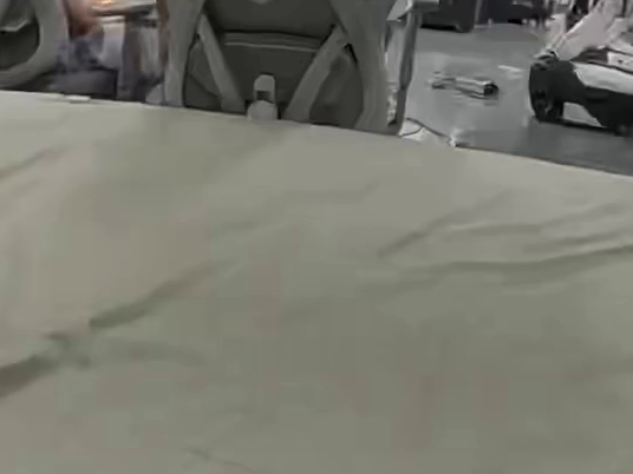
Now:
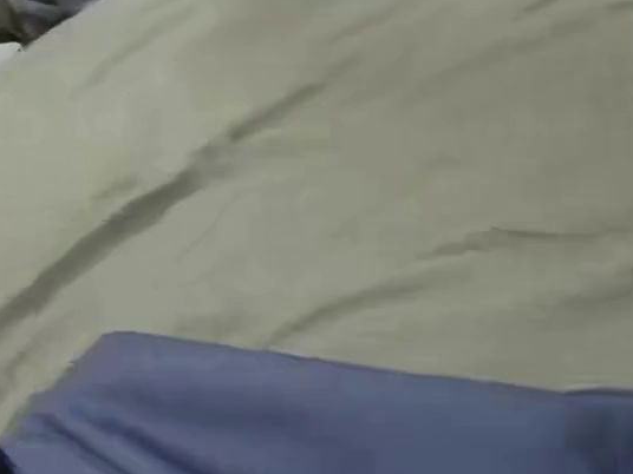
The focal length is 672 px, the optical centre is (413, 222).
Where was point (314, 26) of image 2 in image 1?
[180, 212]
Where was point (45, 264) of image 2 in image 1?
out of view
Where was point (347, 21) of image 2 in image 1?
[212, 217]
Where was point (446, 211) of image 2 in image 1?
[288, 457]
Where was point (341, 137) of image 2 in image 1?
[196, 352]
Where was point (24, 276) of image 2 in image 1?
out of view
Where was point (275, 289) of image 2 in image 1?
out of view
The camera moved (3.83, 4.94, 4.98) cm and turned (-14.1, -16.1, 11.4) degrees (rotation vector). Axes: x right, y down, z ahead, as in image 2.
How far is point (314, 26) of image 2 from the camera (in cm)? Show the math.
Match in image 1: (180, 212)
Lens distortion: too large to triangulate
Depth ~ 69.4 cm
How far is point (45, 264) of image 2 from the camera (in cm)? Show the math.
Match in image 1: out of view, so can't triangulate
Depth ~ 39.9 cm
